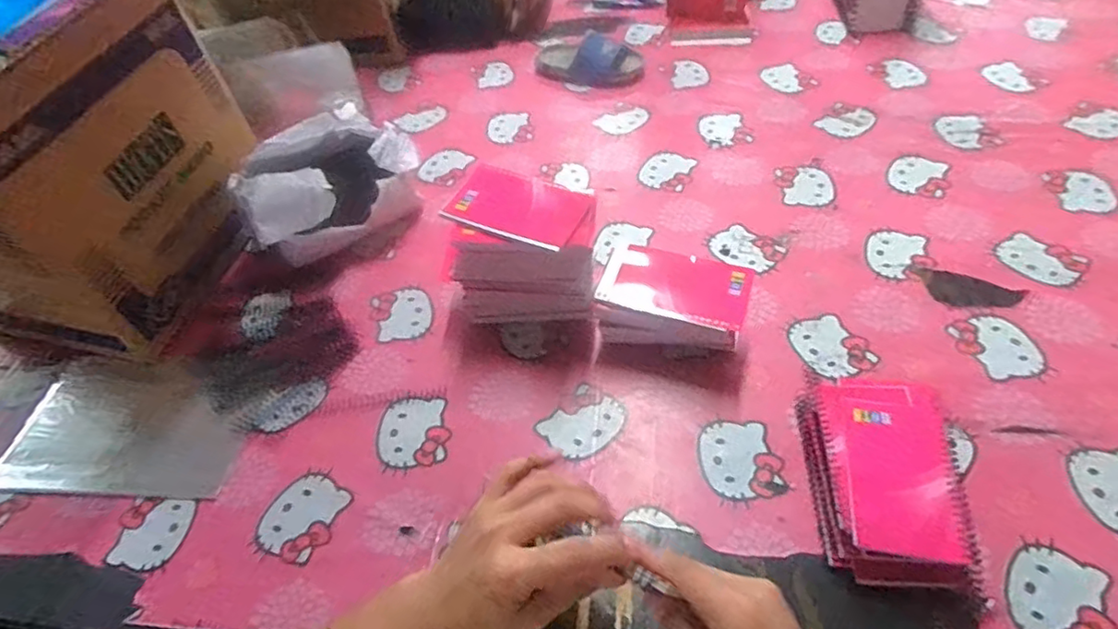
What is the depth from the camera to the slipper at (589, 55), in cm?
98.2
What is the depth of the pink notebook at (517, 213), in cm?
59.3
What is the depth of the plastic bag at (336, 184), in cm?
76.1
